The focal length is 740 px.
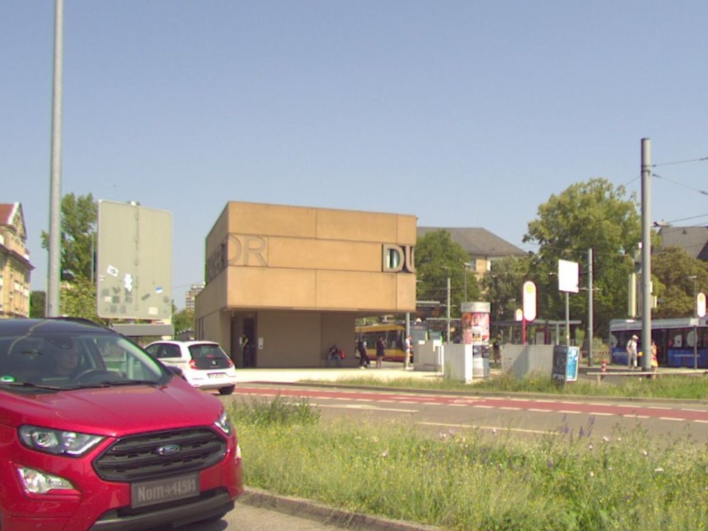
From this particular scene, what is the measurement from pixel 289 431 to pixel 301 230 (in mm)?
26609

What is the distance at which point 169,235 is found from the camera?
11.6m

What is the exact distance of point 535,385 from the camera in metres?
18.9

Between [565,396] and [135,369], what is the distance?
43.1ft

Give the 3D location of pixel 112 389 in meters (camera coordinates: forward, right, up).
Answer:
(5.43, -1.72, -0.87)

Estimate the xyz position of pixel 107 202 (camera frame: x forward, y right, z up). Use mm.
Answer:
(10855, -3433, 847)

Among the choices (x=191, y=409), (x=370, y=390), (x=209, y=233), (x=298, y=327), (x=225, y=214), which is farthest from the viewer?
(x=209, y=233)

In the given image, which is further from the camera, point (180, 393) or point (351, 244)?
point (351, 244)

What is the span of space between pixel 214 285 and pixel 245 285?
19.4ft

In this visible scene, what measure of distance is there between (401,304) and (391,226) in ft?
12.3

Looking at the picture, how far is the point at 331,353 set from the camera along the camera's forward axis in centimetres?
3841

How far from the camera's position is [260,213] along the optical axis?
34.7 meters

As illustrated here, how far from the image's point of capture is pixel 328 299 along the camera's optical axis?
3521 cm

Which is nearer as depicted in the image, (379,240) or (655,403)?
(655,403)

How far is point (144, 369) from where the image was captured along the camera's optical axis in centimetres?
639

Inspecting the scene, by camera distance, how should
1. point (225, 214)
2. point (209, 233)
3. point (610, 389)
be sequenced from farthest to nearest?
point (209, 233) → point (225, 214) → point (610, 389)

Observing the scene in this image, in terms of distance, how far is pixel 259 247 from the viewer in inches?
1363

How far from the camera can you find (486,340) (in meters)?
27.1

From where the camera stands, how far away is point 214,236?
1588 inches

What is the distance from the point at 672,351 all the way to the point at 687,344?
41.0 inches

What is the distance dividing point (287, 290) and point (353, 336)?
6192 mm

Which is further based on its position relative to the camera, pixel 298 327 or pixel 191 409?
pixel 298 327

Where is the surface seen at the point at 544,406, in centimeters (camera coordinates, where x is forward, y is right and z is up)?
(1597, 425, -306)
